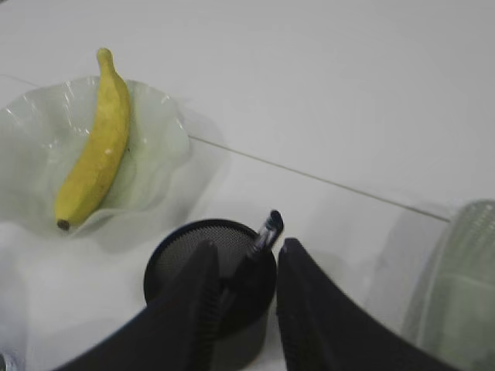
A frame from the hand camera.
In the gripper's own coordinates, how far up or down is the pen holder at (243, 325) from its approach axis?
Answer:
3.9 in down
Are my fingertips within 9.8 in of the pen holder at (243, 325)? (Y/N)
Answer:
Y
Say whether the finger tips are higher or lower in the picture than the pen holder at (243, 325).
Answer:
higher
